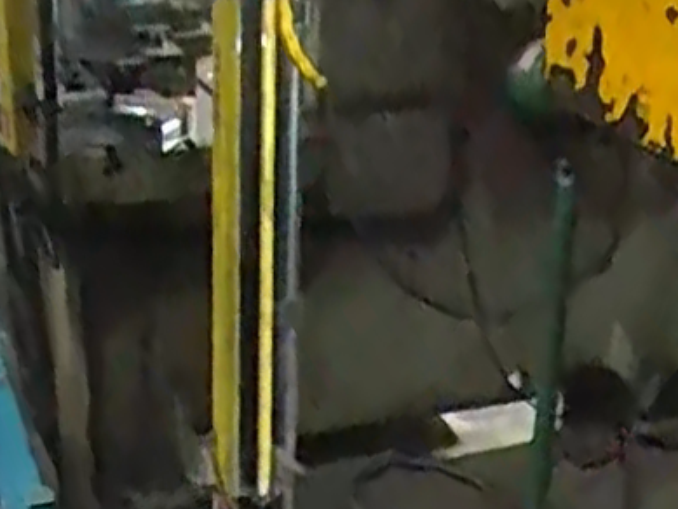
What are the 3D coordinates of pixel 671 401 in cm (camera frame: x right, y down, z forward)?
(70.5, 31.3, 246.8)

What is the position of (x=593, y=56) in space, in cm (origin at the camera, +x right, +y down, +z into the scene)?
(8.4, -6.6, 38.4)

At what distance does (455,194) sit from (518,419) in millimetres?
574

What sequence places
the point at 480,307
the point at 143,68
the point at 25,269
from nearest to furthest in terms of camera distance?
the point at 25,269, the point at 143,68, the point at 480,307

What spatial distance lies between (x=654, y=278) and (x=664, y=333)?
0.168 metres

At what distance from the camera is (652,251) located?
7.054ft

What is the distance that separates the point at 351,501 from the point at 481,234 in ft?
1.850

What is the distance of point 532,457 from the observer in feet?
7.119

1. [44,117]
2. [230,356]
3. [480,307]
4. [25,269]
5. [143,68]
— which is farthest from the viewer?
[480,307]

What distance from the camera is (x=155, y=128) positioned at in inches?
66.33

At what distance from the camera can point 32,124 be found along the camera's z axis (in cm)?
157.6

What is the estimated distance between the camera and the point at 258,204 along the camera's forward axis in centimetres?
69.5

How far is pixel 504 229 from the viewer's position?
6.581 ft

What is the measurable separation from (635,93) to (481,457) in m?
1.992

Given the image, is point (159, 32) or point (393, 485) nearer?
point (159, 32)

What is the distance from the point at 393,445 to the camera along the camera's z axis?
7.380 ft

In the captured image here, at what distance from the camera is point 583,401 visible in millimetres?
2337

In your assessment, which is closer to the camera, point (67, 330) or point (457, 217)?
point (67, 330)

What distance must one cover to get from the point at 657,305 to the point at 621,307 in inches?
4.39

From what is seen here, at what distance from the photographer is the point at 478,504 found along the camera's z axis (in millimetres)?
2166

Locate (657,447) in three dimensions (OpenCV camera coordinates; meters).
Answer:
(0.685, 0.415, 2.503)

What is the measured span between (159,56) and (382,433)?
2.916 ft

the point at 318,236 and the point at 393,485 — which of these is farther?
the point at 393,485
